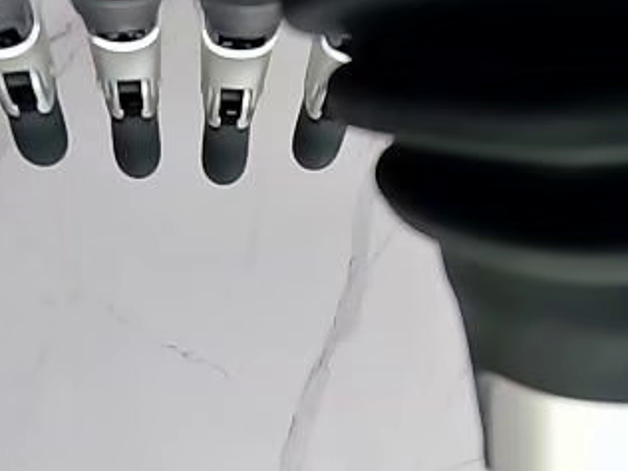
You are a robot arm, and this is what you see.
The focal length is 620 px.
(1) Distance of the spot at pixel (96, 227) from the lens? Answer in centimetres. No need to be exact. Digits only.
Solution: 63
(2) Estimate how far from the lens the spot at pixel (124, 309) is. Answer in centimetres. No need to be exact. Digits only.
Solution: 63
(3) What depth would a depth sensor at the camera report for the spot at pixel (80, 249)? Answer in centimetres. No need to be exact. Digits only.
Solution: 61
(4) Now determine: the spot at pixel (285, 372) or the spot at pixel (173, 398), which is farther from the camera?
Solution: spot at pixel (285, 372)
